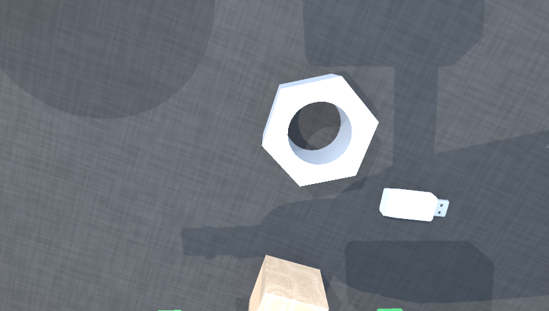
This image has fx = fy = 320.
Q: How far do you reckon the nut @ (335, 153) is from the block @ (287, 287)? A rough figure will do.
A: around 62 millimetres
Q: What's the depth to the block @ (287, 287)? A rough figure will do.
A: around 140 millimetres
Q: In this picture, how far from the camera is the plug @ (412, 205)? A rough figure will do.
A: around 144 millimetres
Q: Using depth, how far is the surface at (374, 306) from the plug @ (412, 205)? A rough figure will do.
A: around 63 millimetres
